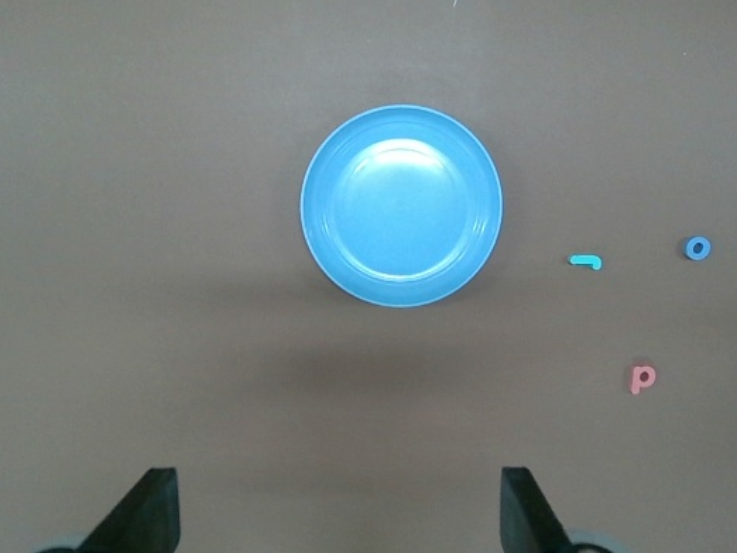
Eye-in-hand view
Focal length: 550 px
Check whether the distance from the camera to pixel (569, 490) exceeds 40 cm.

yep

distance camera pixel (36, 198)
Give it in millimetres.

557 mm

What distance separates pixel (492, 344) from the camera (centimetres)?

58.3 cm

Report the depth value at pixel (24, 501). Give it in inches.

24.4 in

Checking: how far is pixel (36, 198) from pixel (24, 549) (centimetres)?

40.3 cm

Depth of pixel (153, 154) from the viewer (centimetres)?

54.9 cm

